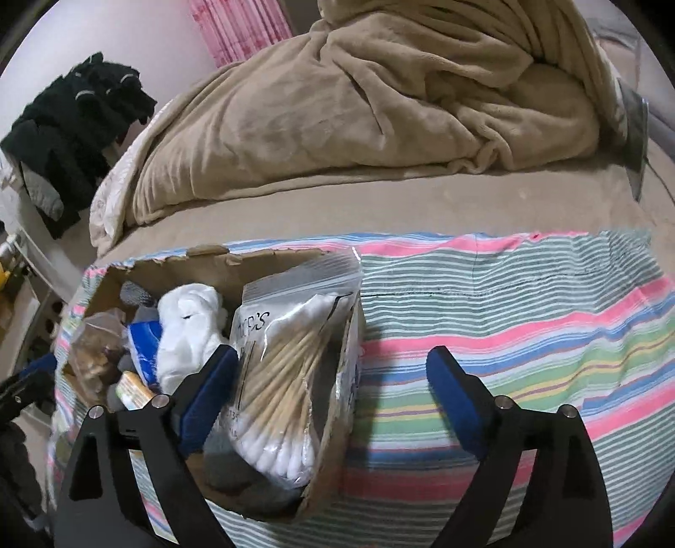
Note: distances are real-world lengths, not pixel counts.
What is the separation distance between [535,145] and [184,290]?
0.40 metres

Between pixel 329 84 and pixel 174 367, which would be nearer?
pixel 174 367

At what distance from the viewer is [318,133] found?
286 mm

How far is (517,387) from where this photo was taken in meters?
0.10

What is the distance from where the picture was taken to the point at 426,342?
0.464 feet

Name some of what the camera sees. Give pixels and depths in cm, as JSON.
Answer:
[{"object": "torn cardboard box", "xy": [333, 455], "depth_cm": 8.8}, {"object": "striped cloth", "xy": [506, 320], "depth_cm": 13.9}, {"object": "white cotton roll", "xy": [188, 333], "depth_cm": 11.7}, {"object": "heaped tan blanket", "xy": [359, 105], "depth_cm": 26.1}]

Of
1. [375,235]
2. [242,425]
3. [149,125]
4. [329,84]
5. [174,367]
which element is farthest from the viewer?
[149,125]

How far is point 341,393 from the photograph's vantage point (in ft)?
0.30

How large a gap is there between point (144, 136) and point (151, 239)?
308mm

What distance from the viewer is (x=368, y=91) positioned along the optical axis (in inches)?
9.74

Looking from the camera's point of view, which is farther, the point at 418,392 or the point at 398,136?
the point at 398,136

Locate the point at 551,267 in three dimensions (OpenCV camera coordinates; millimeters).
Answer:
(161, -7, 143)

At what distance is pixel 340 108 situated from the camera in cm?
26.6

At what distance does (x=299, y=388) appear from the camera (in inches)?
3.58

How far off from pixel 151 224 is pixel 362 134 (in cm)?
48.5

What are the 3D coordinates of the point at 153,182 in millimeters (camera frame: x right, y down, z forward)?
(-359, -186, 402)

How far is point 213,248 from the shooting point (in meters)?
0.14

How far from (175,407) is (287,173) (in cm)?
33.8
